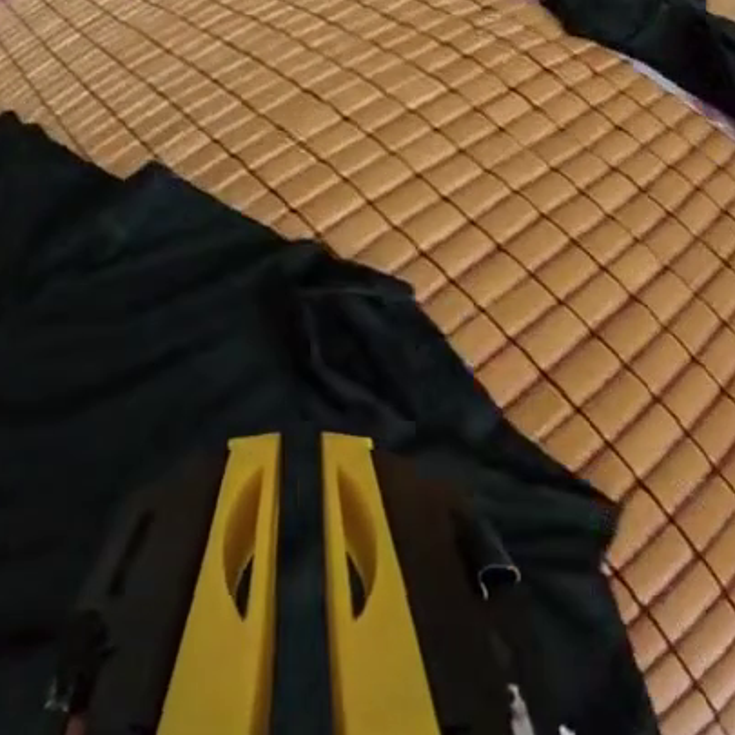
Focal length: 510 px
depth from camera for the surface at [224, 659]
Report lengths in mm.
61 millimeters
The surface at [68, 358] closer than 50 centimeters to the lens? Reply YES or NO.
YES
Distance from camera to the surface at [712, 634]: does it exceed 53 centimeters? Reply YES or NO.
NO
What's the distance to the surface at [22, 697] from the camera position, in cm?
20.6 centimeters
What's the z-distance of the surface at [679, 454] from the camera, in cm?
25.8 centimeters
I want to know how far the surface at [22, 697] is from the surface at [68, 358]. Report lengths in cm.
20.9 centimeters
